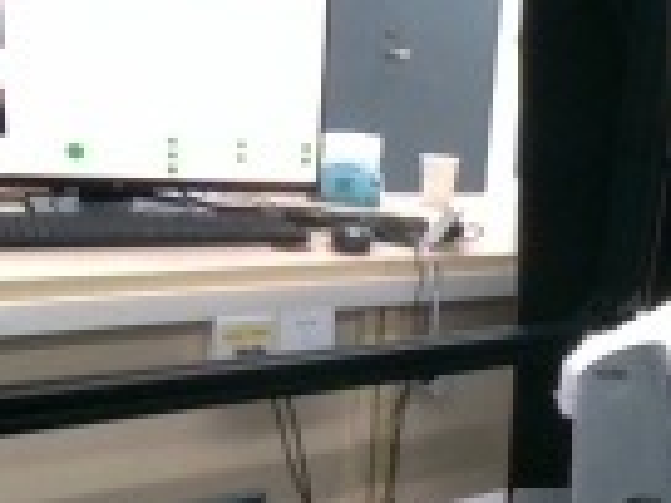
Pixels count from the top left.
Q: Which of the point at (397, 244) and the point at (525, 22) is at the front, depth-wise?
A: the point at (525, 22)
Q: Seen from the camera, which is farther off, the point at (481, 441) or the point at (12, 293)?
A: the point at (481, 441)
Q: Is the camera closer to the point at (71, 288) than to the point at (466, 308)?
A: yes
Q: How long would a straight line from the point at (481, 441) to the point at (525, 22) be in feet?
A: 2ft
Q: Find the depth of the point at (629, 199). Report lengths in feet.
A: 4ft
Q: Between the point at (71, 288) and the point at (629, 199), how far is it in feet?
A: 2ft
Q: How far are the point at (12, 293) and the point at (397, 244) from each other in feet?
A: 2ft
